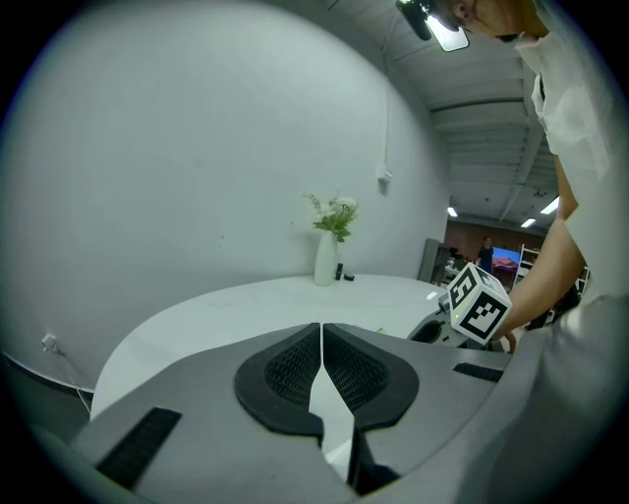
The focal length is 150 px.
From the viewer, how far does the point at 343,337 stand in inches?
3.30

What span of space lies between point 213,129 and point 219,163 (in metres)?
0.12

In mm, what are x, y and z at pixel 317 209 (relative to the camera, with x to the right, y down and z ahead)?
(0, -158, 538)

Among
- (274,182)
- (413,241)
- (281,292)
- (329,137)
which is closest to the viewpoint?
(281,292)

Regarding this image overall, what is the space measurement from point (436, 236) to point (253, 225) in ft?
6.98

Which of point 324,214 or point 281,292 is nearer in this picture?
point 281,292

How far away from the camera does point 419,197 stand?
3.712ft

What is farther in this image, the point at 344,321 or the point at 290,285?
the point at 290,285

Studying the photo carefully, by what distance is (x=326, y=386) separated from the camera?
17.5cm

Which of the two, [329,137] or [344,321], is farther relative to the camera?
[329,137]

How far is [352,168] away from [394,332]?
2.288 feet

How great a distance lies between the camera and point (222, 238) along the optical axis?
1.436 feet

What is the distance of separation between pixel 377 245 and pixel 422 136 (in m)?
1.23

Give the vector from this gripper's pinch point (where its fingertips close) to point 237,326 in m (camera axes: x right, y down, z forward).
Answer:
(-0.174, 0.101, 0.157)

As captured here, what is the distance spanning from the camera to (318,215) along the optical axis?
0.53m

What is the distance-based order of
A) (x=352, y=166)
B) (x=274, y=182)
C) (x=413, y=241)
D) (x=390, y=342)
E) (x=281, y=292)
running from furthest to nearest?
(x=413, y=241), (x=352, y=166), (x=274, y=182), (x=281, y=292), (x=390, y=342)

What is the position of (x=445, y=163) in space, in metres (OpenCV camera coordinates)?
(1.812, -1.250, 1.534)

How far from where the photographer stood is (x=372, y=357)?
0.06m

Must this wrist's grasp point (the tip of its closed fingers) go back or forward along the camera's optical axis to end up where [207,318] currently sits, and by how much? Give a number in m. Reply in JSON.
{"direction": "forward", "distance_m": 0.152}

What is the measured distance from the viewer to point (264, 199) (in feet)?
1.60

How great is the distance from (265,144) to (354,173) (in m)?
0.43

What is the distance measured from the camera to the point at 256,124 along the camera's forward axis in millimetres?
401

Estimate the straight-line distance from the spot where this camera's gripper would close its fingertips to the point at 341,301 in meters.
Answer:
0.36

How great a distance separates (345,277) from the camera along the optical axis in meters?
0.66

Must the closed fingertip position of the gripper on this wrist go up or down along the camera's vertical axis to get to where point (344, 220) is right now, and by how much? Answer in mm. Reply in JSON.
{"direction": "up", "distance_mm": 166}

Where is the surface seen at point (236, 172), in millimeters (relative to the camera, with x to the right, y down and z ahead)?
(-267, -259, 417)

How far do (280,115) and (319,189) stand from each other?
0.33m
